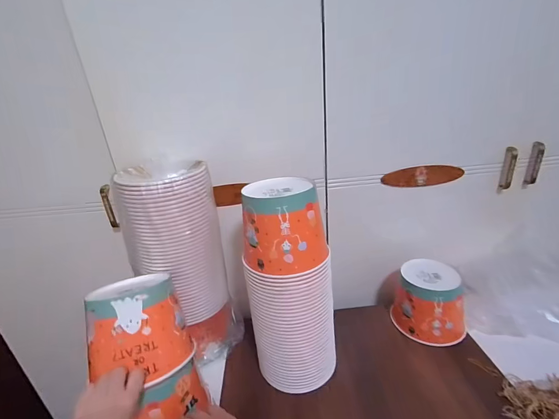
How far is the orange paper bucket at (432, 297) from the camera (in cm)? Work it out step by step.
Edges: (428, 259), (428, 345)
Actual size ≈ 19.8 cm
Size in the image = 345 - 259 = 86 px
Focal length ≈ 300 px
Distance = focal length · actual size / size in the image = 300 · 19.8 / 86 = 69.1 cm
